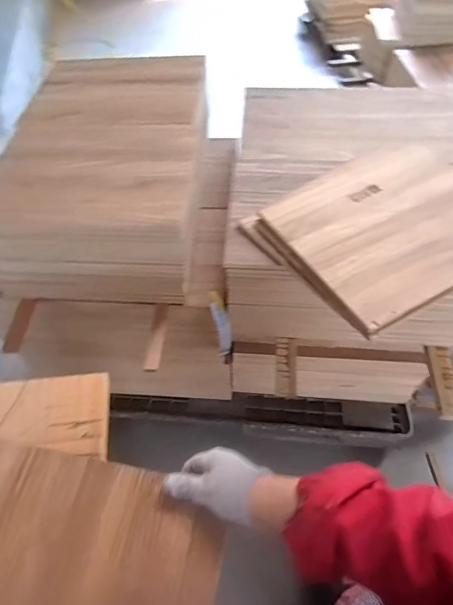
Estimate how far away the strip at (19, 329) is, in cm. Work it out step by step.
Opposite edges: (29, 299), (9, 353)
Physical span ≈ 13.3 cm
Span in the image = sqrt((29 - 9)^2 + (353 - 299)^2) = 58 px
Focal length ≈ 400 px
Distance from the camera = focal length * physical span / span in the image = 400 * 13.3 / 58 = 91.7 cm
